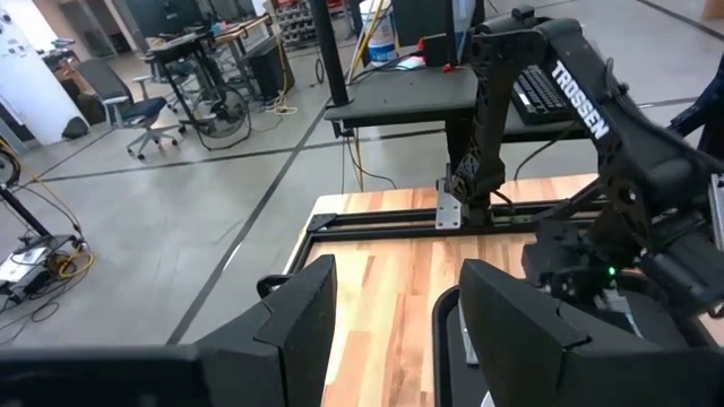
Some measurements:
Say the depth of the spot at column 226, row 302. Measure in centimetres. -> 202.5 cm or so.
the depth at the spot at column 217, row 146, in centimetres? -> Close to 390.8 cm.
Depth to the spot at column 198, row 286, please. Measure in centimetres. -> I'd say 218.6 cm.
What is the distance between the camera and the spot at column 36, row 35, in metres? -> The depth is 4.723 m.
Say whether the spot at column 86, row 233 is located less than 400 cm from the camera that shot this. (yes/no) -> yes
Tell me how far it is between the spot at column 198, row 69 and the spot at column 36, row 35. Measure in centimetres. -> That's roughly 278.4 cm.
